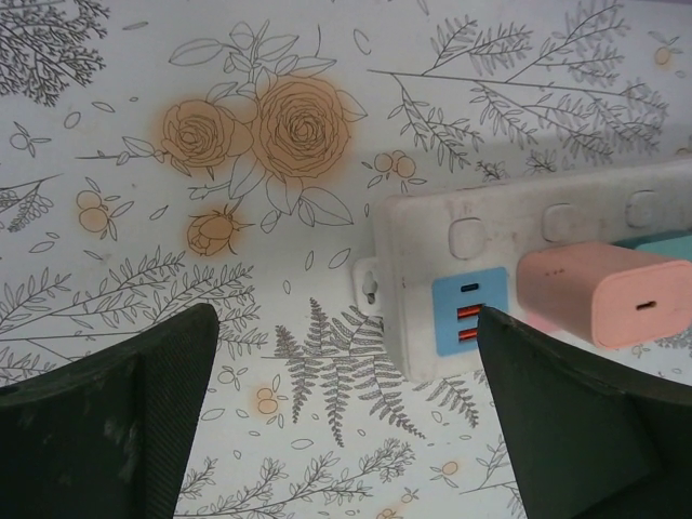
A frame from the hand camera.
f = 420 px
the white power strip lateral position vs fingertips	34 millimetres right.
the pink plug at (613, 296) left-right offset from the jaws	88 millimetres right.
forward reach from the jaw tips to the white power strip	32 millimetres.
